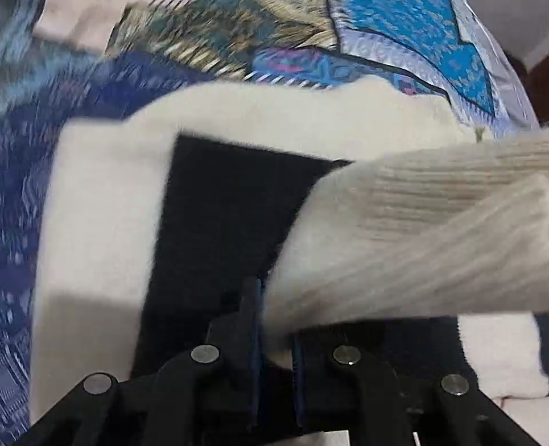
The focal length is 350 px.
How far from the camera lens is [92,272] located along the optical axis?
0.129 m

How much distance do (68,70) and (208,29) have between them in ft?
0.445

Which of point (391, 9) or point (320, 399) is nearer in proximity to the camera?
point (320, 399)

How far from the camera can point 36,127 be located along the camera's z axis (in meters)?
0.177

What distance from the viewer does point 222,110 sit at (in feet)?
0.564

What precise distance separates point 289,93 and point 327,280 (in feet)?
0.450

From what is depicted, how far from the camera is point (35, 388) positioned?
0.106 meters

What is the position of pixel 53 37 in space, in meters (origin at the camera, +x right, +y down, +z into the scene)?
(-0.213, -0.173, 0.251)

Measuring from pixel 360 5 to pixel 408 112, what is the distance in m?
0.188

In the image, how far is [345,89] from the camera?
218 millimetres

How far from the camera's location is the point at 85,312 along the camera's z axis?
12.4 cm

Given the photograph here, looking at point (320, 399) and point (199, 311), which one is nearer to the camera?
point (320, 399)

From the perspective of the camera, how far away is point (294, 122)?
0.611 feet

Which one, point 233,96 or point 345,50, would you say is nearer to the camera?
point 233,96

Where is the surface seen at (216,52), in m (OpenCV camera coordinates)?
(-0.044, -0.129, 0.240)

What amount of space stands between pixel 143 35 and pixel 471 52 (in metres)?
0.434

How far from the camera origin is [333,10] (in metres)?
0.309

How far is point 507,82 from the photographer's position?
472mm

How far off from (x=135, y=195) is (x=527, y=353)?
0.266 m

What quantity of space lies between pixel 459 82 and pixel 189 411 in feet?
1.491

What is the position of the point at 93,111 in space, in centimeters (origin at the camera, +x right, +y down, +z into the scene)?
(-11.0, -6.6, 18.5)

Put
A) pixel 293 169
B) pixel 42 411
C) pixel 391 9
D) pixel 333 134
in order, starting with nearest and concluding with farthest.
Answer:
pixel 42 411
pixel 293 169
pixel 333 134
pixel 391 9

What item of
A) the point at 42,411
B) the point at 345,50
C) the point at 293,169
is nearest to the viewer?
the point at 42,411
